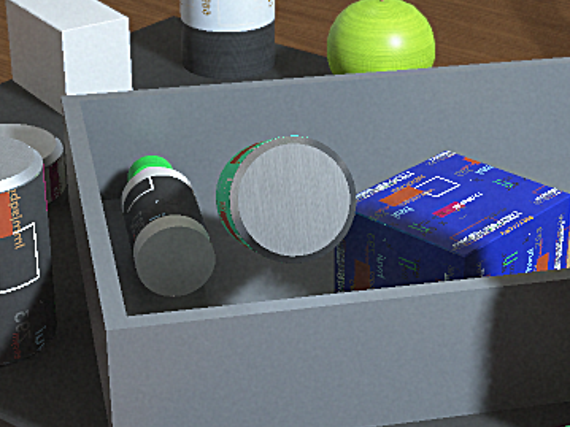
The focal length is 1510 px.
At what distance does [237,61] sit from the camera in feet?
3.949

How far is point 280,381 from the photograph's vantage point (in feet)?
2.461

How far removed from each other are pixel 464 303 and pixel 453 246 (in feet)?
0.218

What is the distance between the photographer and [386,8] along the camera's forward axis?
113.2cm

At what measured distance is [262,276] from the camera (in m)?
0.911

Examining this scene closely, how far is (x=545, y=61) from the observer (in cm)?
103.5

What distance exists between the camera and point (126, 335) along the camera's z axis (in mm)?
721

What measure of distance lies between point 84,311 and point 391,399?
0.208 meters

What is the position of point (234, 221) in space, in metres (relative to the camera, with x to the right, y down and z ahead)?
(-0.026, 0.004, 0.777)

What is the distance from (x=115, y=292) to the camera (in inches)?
29.51

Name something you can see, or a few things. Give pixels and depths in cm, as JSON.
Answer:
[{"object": "box", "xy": [67, 45], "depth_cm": 111.1}, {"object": "can", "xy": [286, 199], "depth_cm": 77.6}]

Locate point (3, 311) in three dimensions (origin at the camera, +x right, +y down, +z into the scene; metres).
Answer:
(-0.149, 0.052, 0.811)

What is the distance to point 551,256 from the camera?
87.4cm

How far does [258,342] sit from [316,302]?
0.035 metres
